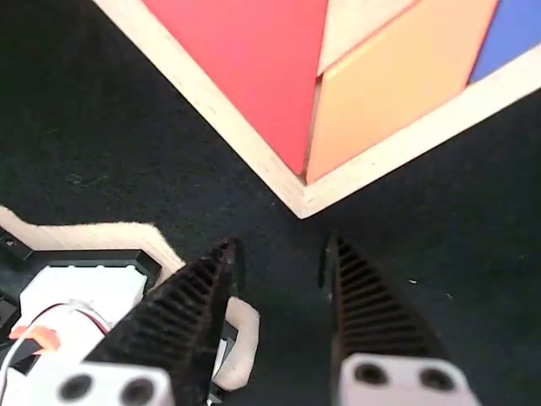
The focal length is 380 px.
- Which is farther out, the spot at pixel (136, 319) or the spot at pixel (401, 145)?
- The spot at pixel (401, 145).
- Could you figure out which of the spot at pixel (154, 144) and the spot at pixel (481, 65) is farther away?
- The spot at pixel (154, 144).
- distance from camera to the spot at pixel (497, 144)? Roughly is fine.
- Roughly 116 mm.
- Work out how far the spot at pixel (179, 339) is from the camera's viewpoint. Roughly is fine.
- Roughly 88 mm.
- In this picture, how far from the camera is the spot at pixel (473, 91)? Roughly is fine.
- Roughly 107 mm.
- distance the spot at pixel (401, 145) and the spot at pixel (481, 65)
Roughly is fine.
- Roughly 30 mm.
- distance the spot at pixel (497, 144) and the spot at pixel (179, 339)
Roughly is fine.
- Roughly 105 mm.
